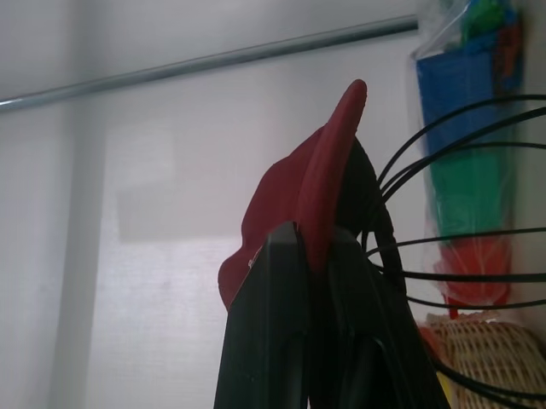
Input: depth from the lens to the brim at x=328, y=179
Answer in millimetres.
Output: 79 mm
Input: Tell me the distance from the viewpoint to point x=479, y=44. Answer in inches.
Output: 15.1 in
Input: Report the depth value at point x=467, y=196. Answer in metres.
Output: 0.449 m
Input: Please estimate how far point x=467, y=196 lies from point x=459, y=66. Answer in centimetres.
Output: 16.7 cm
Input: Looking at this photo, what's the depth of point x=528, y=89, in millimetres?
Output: 376 mm
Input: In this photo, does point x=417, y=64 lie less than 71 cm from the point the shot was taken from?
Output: yes
